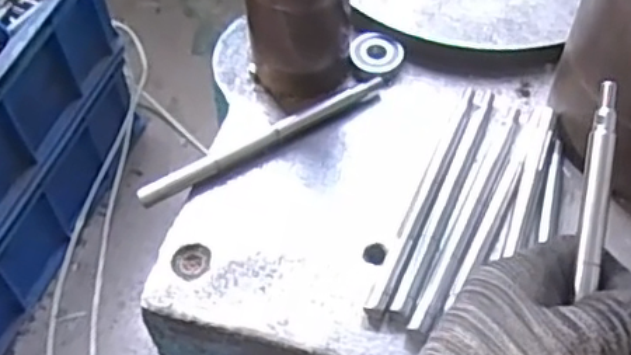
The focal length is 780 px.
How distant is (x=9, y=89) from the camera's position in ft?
2.457

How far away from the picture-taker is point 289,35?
1.538ft

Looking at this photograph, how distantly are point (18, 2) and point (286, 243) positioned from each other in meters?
0.534

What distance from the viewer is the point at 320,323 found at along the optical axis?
421 mm

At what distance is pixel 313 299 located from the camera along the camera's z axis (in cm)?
43.0

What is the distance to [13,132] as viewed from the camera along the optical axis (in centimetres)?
78.2

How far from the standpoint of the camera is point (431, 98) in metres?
0.505

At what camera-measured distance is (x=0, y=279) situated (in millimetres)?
868

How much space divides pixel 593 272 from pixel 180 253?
23.1 centimetres

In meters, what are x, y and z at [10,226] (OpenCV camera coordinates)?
(-0.302, 0.047, 0.822)

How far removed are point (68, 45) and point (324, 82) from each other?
1.390ft

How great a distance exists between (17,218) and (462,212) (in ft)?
1.768

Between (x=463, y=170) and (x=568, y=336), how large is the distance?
0.197 m

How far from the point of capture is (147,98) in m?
1.038

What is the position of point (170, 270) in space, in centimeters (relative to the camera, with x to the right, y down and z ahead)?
(-7.8, 5.0, 44.4)

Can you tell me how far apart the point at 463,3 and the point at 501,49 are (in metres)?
0.046

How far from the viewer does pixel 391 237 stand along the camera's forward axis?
44.0 cm

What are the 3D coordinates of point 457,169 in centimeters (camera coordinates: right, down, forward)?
(8.6, -0.5, 46.5)
